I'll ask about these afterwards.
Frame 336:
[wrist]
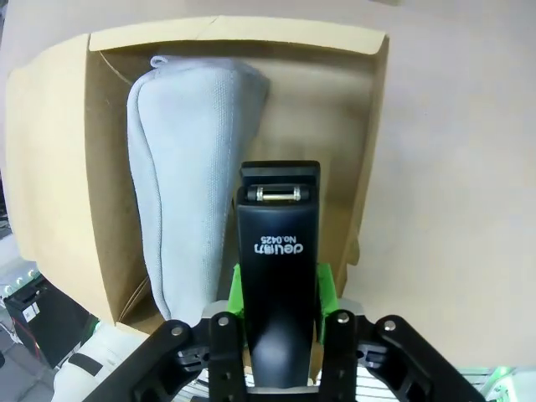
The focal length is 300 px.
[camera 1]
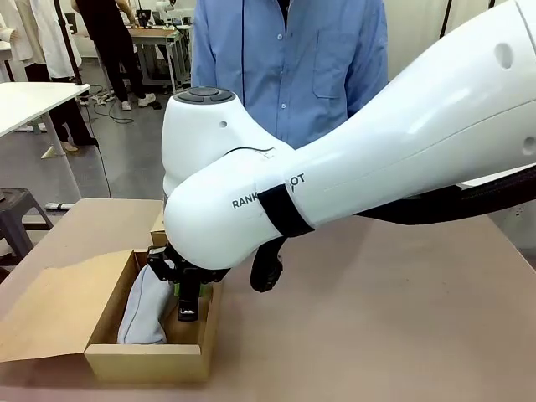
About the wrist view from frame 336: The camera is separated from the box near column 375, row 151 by 21.3 cm.
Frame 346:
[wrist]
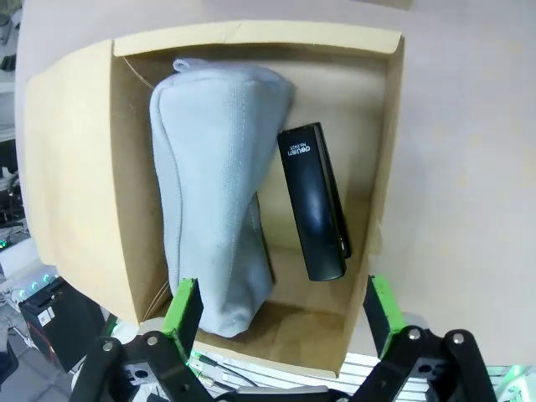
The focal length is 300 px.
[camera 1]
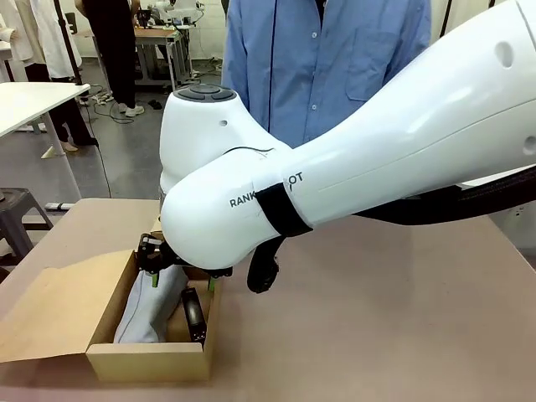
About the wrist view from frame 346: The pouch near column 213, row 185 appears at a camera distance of 18.2 cm.
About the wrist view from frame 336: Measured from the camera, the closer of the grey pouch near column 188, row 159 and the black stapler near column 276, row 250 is the black stapler.
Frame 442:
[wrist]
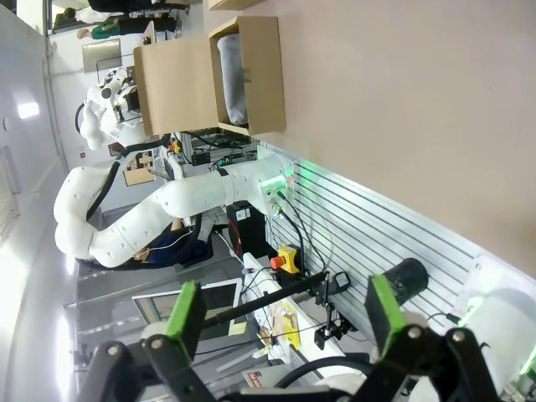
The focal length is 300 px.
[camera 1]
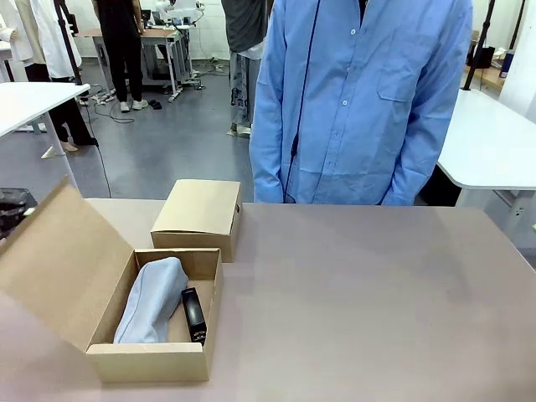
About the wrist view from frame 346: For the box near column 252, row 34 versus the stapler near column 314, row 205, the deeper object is the stapler.
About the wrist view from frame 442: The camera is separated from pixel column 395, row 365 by 7.8 cm.
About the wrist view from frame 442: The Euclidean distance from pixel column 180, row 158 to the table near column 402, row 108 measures 245.1 cm.
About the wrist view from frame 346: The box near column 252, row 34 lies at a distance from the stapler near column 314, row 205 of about 13.0 cm.
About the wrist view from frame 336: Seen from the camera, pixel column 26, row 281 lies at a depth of 155.5 cm.
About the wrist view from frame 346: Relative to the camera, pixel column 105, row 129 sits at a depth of 19.2 cm.
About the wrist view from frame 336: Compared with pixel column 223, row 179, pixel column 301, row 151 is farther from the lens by 5.9 cm.
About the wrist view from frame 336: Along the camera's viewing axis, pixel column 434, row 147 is 20.9 cm out.
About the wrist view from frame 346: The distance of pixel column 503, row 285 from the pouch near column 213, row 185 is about 28.6 cm.
